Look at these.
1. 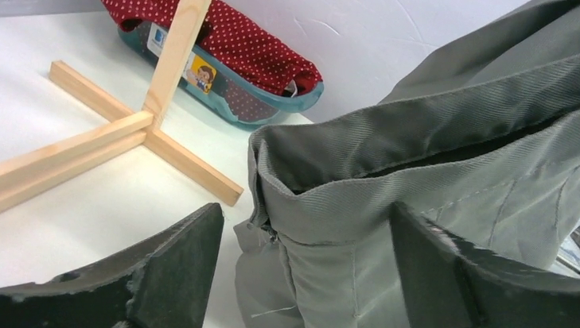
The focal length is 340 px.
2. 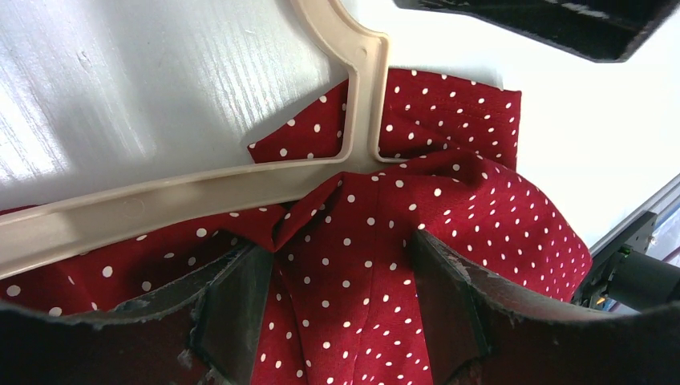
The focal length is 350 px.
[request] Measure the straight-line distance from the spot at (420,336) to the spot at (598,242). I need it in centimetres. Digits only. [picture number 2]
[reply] 33.5
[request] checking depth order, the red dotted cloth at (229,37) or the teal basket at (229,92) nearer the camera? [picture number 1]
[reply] teal basket
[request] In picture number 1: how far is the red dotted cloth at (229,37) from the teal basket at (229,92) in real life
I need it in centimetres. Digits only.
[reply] 22.4
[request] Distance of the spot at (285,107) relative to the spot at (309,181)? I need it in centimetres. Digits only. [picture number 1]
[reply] 36.8
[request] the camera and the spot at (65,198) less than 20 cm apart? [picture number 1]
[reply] No.
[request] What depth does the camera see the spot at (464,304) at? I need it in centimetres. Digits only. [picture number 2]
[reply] 8.4
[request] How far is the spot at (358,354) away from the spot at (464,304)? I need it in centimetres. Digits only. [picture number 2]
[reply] 8.1
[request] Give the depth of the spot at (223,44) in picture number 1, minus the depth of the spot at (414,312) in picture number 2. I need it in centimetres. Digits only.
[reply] 52.8
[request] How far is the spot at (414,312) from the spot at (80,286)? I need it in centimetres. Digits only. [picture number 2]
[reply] 12.4
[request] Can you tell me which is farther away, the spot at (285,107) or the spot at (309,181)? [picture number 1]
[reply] spot at (285,107)
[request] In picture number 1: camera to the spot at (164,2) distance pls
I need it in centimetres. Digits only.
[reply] 62.7
